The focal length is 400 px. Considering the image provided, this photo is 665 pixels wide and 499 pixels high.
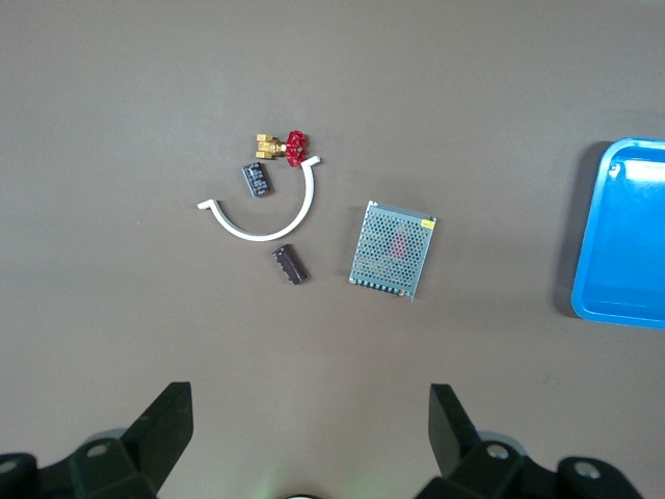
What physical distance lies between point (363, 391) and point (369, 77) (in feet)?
1.61

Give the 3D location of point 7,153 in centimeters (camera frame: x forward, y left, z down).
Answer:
(64.2, 52.7, -16.2)

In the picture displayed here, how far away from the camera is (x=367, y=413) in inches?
26.52

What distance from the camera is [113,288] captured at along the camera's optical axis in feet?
2.20

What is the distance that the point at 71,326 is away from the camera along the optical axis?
68.7cm

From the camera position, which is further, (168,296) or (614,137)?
(168,296)

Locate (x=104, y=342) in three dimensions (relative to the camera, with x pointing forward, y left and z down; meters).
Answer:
(0.687, 0.398, 0.152)

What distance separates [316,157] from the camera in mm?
584

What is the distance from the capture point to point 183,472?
0.72m

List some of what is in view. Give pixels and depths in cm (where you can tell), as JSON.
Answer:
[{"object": "metal mesh-covered power supply box", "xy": [394, 250]}, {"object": "dark brown ribbed component", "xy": [290, 264], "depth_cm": 61.9}, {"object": "small black block-shaped capacitor", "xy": [258, 179], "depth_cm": 59.6}, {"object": "red-handled brass valve", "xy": [284, 148], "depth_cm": 58.5}]

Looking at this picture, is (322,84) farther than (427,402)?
No

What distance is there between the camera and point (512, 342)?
63.5 centimetres

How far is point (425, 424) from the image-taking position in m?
0.67

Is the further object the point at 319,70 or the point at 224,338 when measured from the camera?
the point at 224,338

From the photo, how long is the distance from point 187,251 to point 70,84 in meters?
0.31

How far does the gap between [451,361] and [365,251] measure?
9.18 inches

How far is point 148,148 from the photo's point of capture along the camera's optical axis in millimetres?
625

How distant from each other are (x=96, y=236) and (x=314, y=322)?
38.5cm
